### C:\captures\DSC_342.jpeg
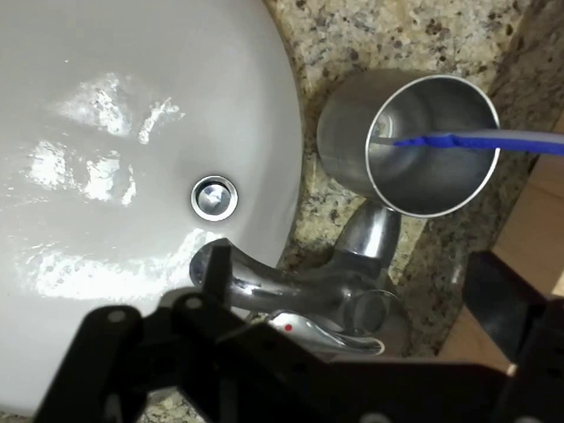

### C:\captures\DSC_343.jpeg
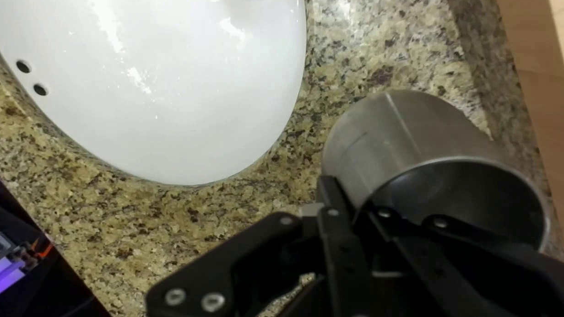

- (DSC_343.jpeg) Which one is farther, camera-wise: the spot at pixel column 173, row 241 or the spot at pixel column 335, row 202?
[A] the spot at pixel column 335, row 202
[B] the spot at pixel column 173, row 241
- B
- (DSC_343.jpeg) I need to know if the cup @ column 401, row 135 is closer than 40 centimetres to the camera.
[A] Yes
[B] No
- A
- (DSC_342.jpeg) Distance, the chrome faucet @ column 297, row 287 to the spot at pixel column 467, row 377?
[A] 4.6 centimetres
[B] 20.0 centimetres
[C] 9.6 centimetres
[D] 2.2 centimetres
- B
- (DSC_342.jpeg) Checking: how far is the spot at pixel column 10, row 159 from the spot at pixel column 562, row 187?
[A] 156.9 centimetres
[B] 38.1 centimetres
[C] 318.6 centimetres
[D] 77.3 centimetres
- B
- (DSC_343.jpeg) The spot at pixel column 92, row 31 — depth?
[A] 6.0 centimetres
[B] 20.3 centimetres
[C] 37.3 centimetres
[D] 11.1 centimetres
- C
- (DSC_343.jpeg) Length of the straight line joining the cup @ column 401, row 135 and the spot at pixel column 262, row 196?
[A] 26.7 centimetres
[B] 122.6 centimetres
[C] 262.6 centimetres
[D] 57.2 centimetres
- A
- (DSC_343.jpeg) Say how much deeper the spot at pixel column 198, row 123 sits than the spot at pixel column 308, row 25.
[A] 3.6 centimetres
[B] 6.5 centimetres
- B
